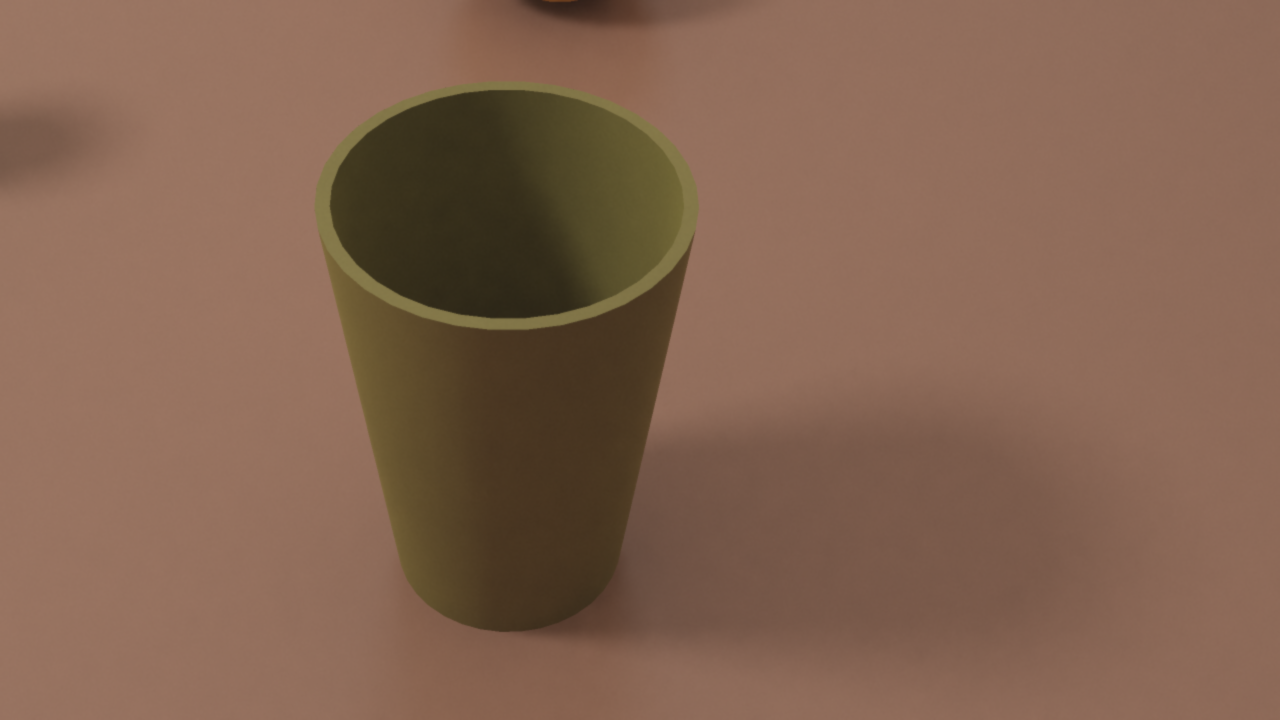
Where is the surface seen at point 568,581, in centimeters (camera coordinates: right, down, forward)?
(-1.6, 5.0, 41.5)

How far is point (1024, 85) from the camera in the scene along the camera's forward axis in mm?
585

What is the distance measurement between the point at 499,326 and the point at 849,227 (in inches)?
8.38

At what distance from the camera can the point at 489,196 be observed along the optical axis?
408 mm

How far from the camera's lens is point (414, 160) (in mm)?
393

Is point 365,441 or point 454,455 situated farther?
point 365,441

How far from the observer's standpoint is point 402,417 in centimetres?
37.2

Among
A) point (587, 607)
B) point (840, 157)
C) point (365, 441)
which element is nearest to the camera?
point (587, 607)

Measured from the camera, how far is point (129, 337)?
1.597 ft

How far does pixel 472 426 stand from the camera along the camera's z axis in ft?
1.193

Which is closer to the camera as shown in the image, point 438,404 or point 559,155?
point 438,404

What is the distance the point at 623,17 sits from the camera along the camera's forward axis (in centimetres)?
60.1

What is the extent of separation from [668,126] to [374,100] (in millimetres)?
91

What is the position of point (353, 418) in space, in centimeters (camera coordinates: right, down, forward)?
(-7.3, 1.5, 47.0)

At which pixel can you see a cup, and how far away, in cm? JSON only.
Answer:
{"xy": [507, 399], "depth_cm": 35.6}

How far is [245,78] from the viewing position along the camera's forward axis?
56.8cm

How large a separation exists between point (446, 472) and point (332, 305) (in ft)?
0.438

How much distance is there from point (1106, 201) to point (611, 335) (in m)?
0.246
